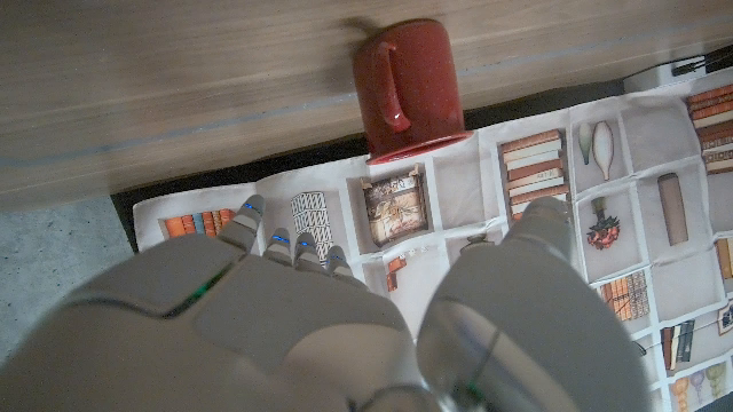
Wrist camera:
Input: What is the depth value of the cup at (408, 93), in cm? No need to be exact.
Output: 18
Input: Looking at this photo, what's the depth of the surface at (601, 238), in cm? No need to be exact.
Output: 60
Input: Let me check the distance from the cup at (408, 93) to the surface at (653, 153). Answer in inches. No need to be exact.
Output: 32
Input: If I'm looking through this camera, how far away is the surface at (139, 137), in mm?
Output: 257
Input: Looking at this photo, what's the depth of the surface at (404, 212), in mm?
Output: 528
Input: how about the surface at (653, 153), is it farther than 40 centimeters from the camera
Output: yes
